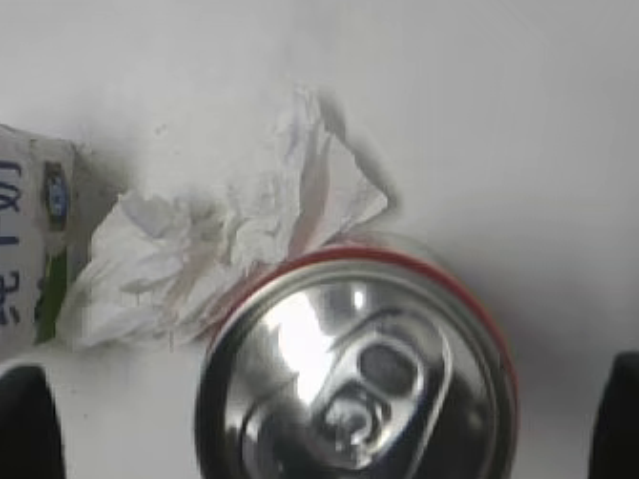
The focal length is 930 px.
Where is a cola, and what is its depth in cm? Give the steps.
Pixel: (359, 416)
Edges: (198, 388), (514, 451)
Size in pixels = √((514 - 198)² + (451 - 388)²) = 322 px
Physical size ≈ 5.4 cm
Distance from the camera = focal length · physical size / size in pixels = 930 · 5.4 / 322 = 15.6 cm
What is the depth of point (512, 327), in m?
0.293
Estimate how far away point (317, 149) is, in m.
0.272
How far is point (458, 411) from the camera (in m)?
0.155
